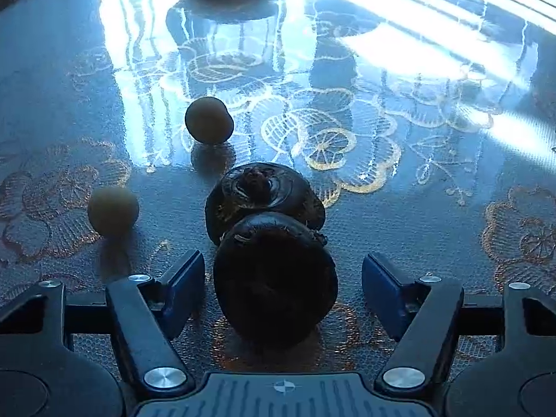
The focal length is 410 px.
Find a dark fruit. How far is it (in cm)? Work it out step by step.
Position in the image: (274, 274)
Edge pixels: (224, 236), (320, 320)
Size in pixels = √((320 − 224)² + (320 − 236)²) = 128 px
Physical size ≈ 4.1 cm
Depth = focal length × physical size / size in pixels = 410 × 4.1 / 128 = 13.1 cm
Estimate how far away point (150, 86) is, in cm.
27.8
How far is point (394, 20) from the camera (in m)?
0.387
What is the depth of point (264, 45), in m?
0.330
